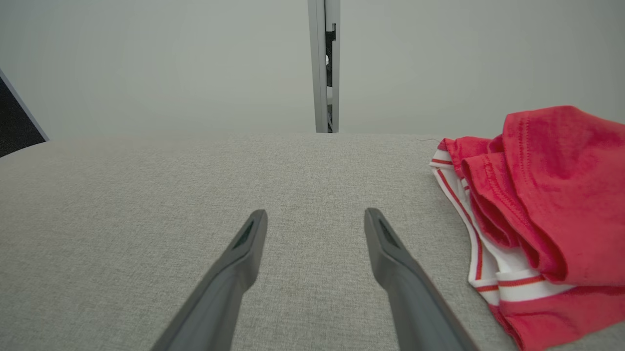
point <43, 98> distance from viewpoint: 26.5 in.
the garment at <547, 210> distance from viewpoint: 6.2 in.
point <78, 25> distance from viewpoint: 21.4 in.
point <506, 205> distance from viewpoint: 6.6 in.
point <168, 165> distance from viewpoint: 12.6 in.
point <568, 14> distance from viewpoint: 15.9 in.
